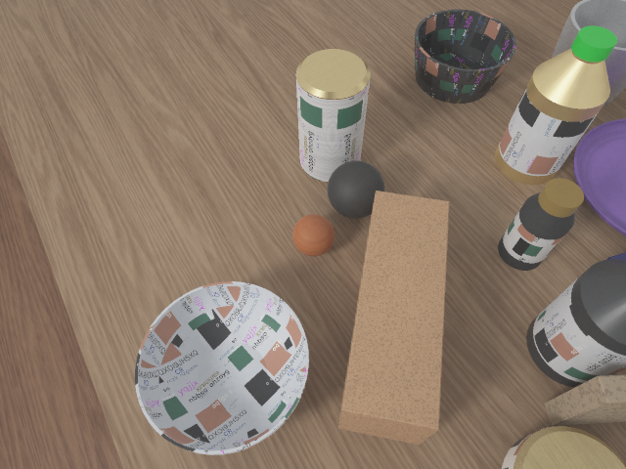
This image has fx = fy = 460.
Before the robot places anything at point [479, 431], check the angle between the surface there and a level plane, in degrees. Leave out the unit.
0
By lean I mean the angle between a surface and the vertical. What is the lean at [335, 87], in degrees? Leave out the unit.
88
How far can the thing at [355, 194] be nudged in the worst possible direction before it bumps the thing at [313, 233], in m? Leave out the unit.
0.015
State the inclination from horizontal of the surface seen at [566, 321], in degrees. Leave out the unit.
90
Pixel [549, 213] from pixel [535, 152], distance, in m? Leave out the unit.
0.106
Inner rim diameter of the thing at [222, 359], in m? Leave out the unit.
0.125
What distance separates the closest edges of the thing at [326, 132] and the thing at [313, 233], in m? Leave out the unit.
0.057
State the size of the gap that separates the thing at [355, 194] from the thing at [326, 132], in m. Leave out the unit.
0.004
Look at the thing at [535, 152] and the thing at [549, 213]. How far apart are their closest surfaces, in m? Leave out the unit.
0.065
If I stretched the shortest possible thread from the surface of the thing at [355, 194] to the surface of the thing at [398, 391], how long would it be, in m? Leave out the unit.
0.007
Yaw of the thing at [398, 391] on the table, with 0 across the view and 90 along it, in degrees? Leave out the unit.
79
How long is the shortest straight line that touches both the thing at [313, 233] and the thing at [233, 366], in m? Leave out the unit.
0.062
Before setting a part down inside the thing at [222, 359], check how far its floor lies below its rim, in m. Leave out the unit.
0.047
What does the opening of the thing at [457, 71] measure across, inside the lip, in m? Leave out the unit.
0.109
